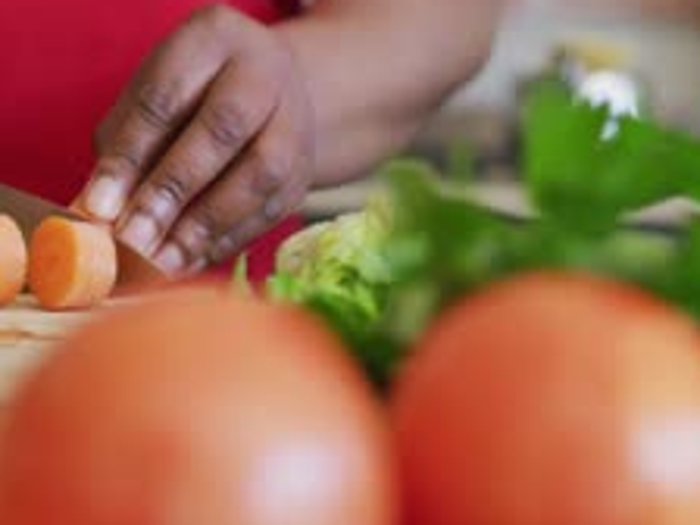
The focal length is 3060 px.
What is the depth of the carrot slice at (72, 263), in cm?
141.3
